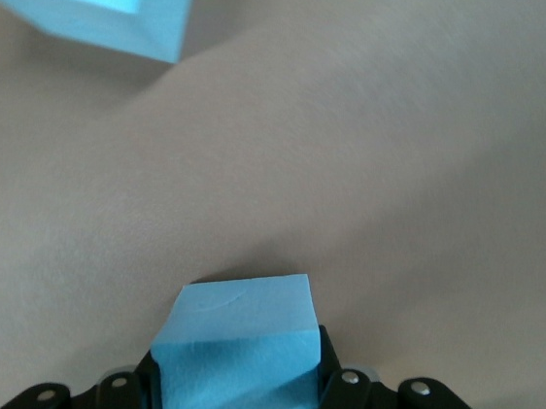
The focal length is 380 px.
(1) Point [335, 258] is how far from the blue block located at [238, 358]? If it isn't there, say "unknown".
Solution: 7.9 centimetres
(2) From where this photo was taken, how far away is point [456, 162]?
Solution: 18.1 centimetres
